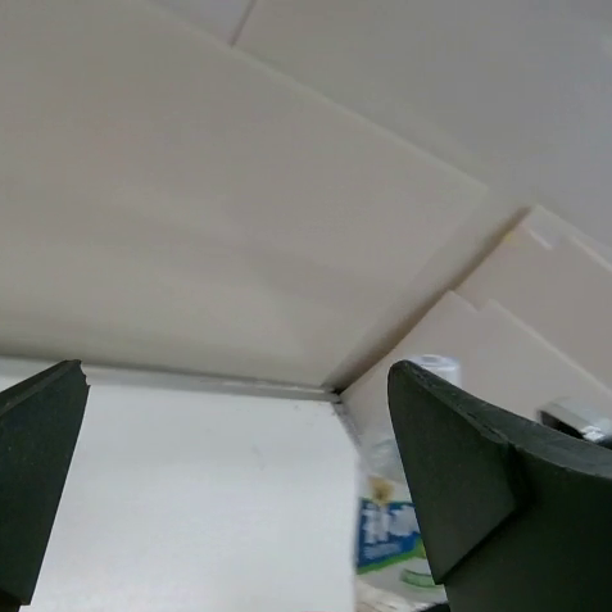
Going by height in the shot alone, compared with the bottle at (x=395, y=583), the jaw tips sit higher.
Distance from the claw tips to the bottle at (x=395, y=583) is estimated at 23.6 centimetres.
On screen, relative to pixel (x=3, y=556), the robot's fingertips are higher.
